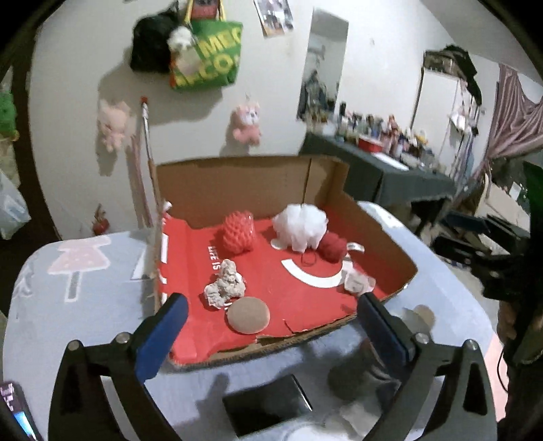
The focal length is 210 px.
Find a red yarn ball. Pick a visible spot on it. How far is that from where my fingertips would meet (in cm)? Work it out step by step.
Where the fingertips would meet: pixel (271, 289), depth ≈ 13.1 cm
Red yarn ball: pixel (332, 248), depth ≈ 34.9 cm
Forward = object depth - fingertip depth = 34.9 - 13.1 = 21.8 cm
Right of the fingertips ≈ 10.5 cm
Down from the fingertips ≈ -1.3 cm
Total distance = √(forward² + right² + down²) = √(21.8² + 10.5² + (-1.3)²) = 24.2 cm
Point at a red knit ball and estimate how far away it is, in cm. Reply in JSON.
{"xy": [237, 236], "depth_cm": 31.6}
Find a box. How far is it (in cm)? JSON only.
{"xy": [244, 190], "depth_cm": 37.4}
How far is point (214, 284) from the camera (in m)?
0.257
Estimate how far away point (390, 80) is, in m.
1.157
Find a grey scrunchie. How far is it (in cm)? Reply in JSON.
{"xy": [225, 283], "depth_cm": 25.2}
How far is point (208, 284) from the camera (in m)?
0.290
